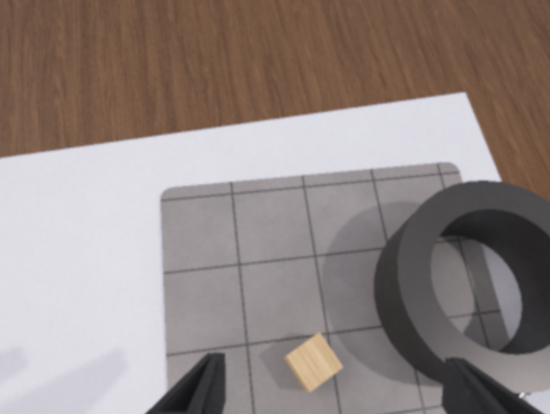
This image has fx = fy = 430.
[request] 100 mm — is the block at pixel 313,362 closer than that to the camera? Answer yes or no.
[reply] No.
[request] Estimate how far from the lens the point at 53,389 is. No need to be exact.
[reply] 237 mm.
[request] Which is more close to camera, the point at 0,399 or the point at 489,10?
[reply] The point at 0,399.
[request] Is the distance from the camera to the point at 353,61 smaller than the distance from the camera to the point at 125,398? Answer yes or no.
[reply] No.
